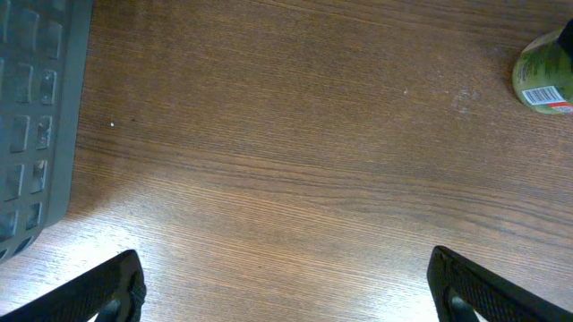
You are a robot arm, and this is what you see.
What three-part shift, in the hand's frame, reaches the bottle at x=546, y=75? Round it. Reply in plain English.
In the end effector's own frame, reaching the bottle at x=546, y=75 takes a move of 19 cm right, 4 cm up and 14 cm forward.
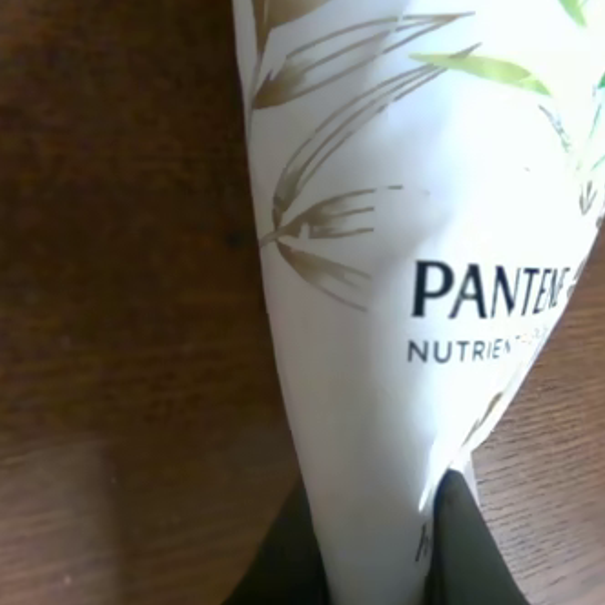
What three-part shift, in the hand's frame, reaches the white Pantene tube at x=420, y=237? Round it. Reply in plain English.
In the end effector's own frame, reaching the white Pantene tube at x=420, y=237 takes a move of 1 cm right, 5 cm up and 1 cm back.
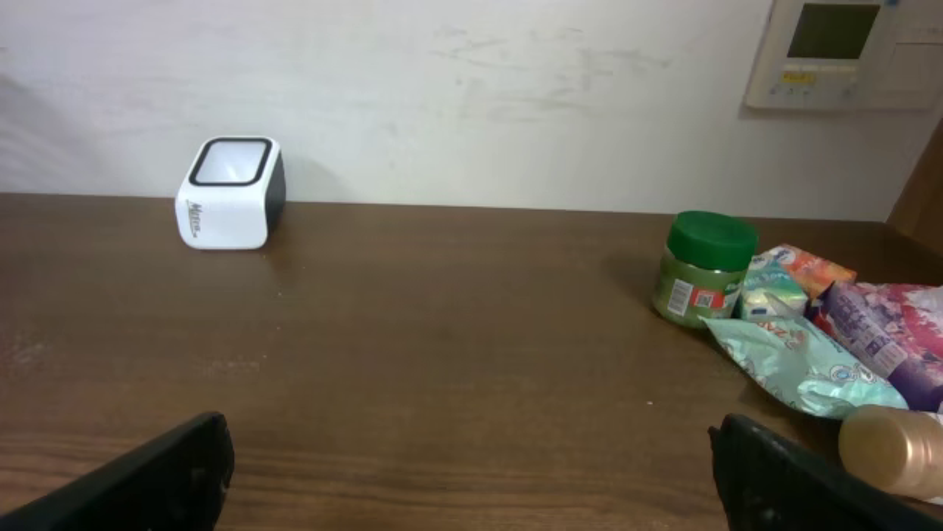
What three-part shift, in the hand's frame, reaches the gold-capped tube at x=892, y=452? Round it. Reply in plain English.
In the end effector's own frame, reaching the gold-capped tube at x=892, y=452 takes a move of 23 cm right, 13 cm down and 12 cm forward.
